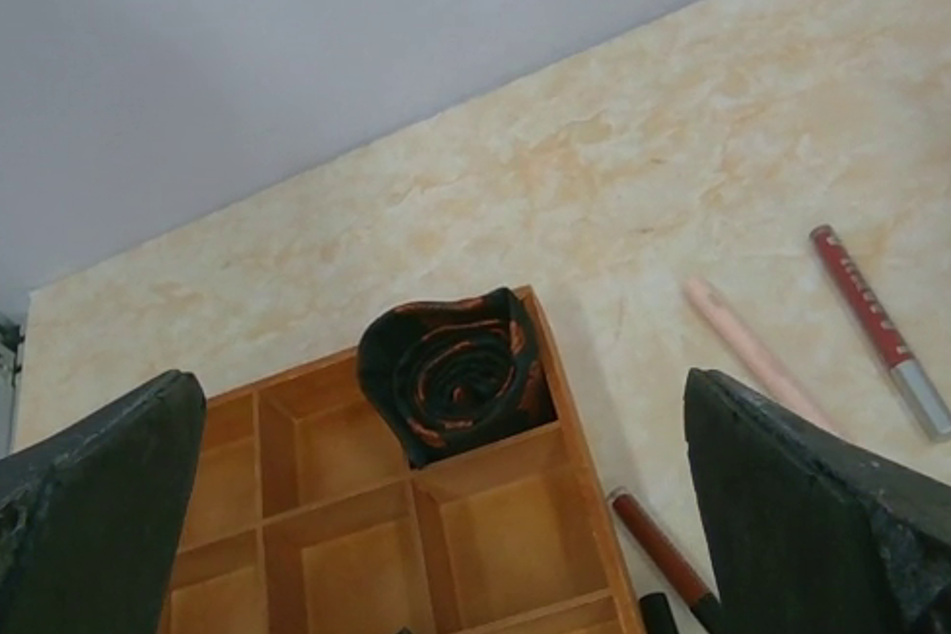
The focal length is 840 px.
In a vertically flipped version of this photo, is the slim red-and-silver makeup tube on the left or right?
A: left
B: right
B
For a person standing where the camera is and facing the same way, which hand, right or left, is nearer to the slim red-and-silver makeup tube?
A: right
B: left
A
